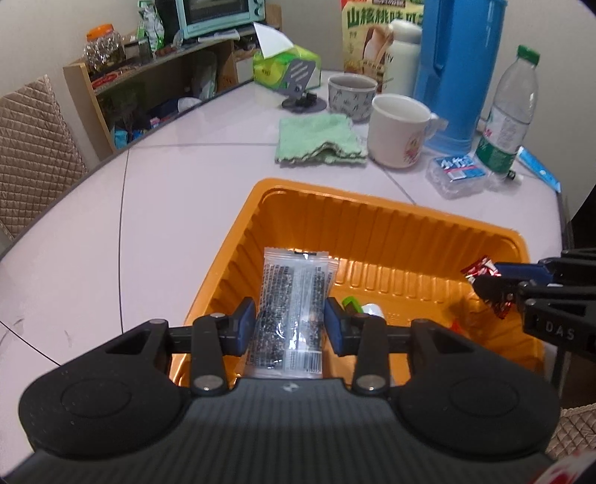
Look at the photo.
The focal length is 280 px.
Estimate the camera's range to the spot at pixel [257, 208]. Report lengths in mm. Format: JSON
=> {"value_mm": 238}
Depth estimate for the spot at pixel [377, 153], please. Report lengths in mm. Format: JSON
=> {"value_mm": 360}
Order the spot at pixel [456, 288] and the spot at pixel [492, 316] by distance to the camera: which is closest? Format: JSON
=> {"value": "spot at pixel [492, 316]"}
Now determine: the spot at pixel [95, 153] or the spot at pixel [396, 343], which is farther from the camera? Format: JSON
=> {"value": "spot at pixel [95, 153]"}
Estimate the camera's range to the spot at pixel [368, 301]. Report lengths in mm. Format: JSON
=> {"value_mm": 246}
